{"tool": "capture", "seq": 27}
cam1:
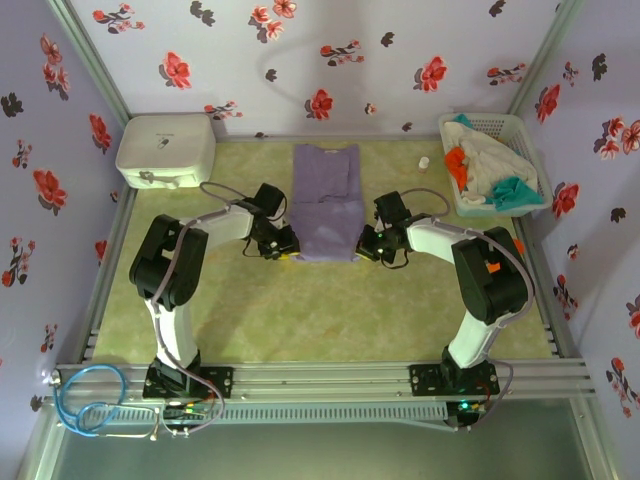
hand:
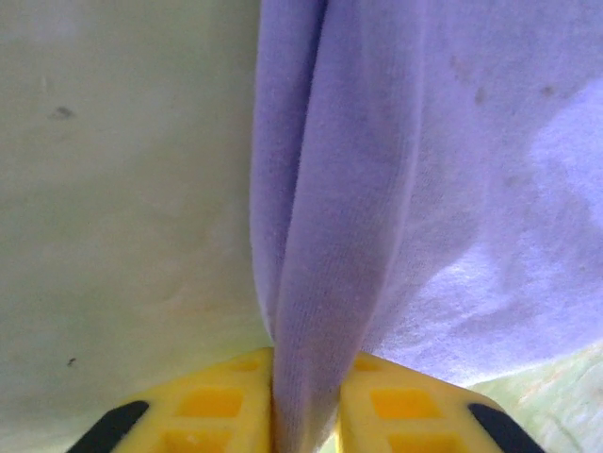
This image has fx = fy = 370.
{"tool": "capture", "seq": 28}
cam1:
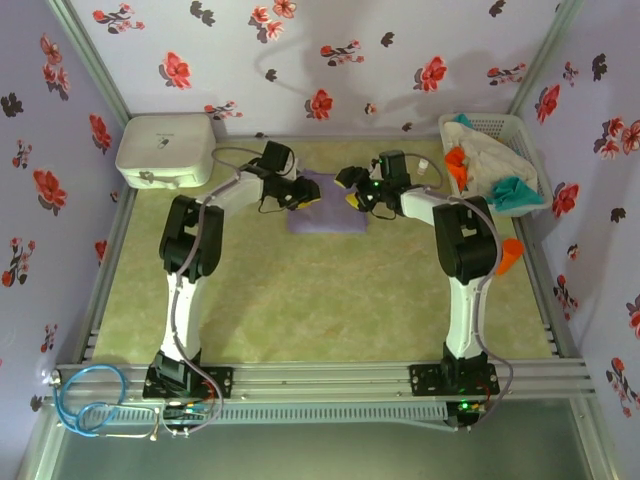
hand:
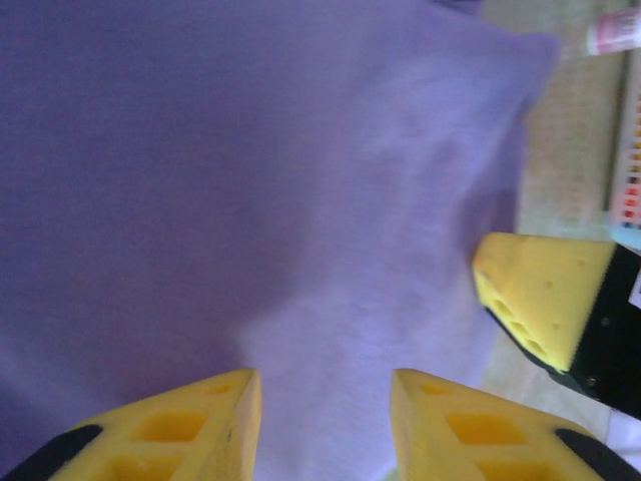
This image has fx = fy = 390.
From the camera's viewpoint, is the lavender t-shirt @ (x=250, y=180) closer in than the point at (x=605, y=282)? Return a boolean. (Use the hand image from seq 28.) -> true
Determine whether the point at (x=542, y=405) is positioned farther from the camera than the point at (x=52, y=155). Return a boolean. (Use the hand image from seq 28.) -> true
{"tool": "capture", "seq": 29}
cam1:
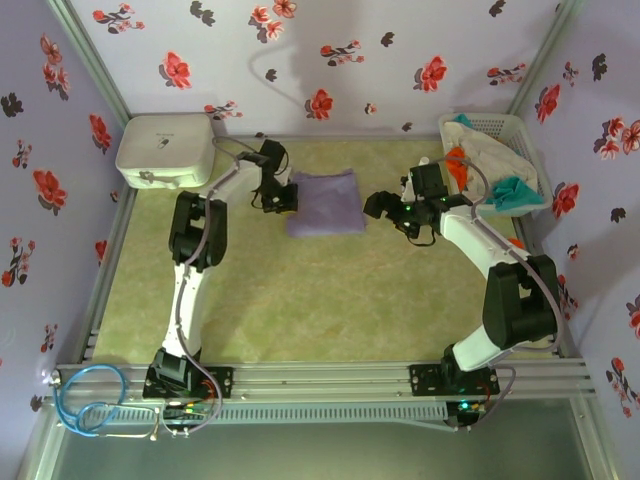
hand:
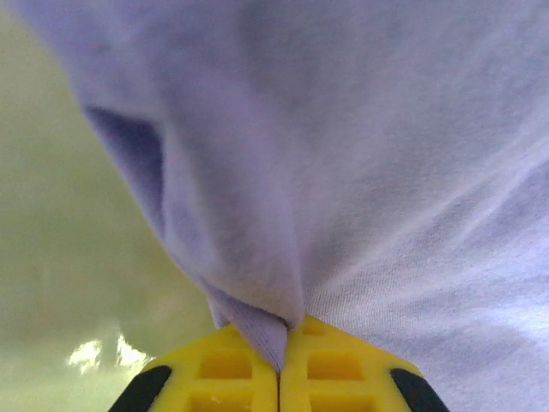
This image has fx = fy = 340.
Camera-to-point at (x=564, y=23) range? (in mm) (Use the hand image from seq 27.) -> 95
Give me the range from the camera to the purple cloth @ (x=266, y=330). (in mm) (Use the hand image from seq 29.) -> 79
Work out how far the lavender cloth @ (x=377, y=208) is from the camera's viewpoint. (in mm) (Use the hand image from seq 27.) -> 78
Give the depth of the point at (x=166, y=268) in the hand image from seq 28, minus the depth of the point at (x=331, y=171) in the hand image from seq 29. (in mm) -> 30
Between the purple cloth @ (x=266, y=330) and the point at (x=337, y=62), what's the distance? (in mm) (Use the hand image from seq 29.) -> 64
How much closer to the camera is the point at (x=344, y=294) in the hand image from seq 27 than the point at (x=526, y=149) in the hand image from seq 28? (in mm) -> 184
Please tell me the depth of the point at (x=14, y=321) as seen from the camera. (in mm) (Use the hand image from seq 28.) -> 94
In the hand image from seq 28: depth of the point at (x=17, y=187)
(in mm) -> 93
